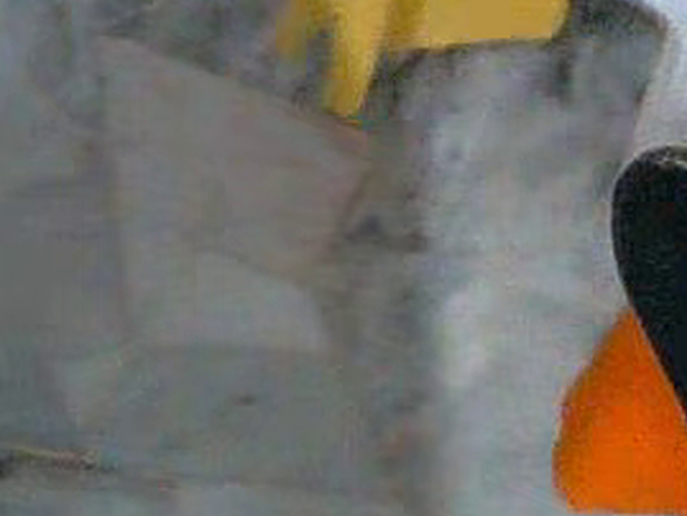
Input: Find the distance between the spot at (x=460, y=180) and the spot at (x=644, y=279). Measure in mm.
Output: Roughly 953 millimeters.
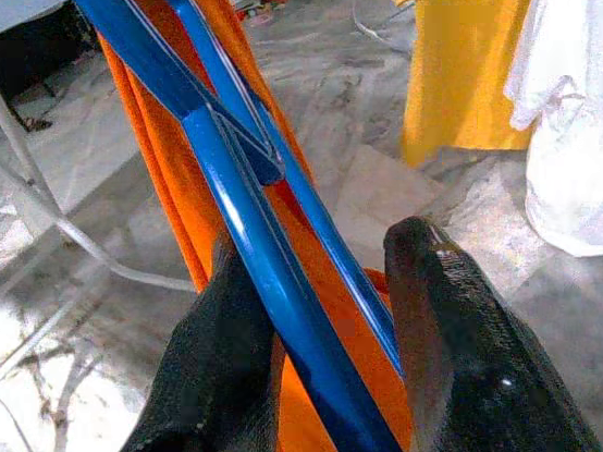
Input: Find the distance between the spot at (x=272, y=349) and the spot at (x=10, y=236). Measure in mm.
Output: Roughly 1606 millimeters.
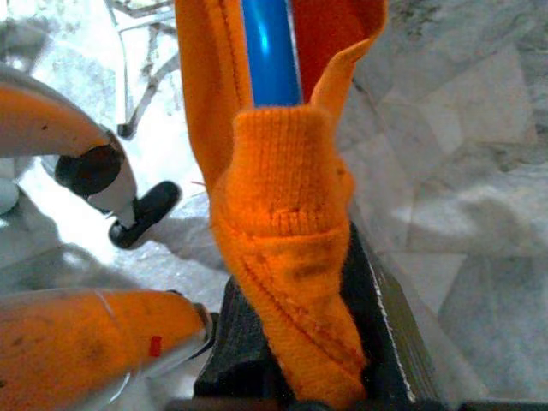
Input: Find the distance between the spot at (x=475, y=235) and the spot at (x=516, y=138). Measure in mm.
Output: Roughly 302 millimeters.
